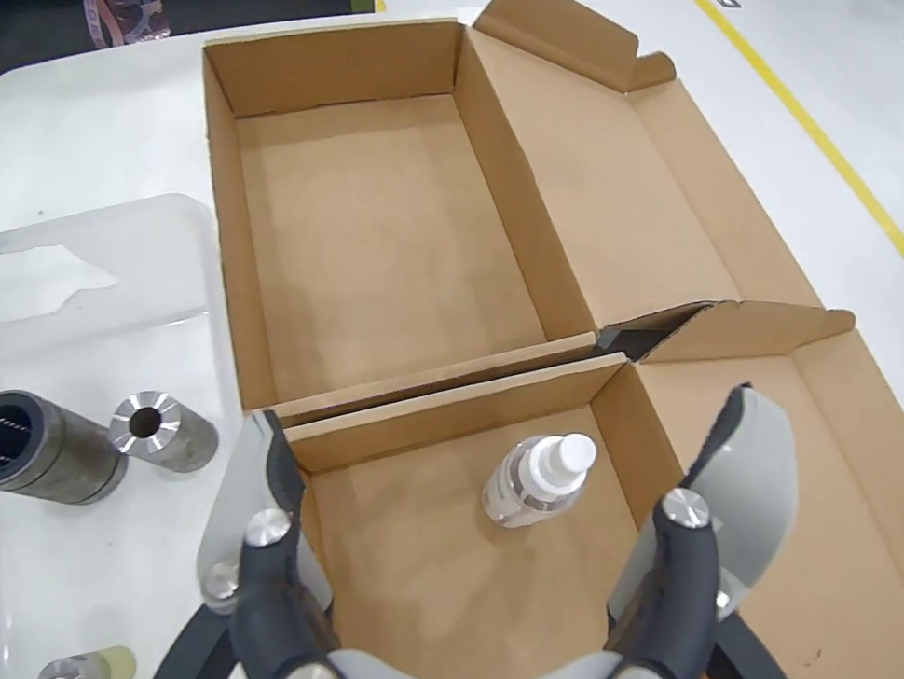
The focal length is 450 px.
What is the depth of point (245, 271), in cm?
30.3
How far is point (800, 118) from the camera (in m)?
1.54
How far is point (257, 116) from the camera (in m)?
0.39
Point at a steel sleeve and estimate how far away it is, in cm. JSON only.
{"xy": [161, 433], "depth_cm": 24.3}
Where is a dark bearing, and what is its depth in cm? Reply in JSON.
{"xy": [36, 454], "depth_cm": 21.2}
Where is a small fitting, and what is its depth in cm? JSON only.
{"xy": [83, 675], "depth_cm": 20.3}
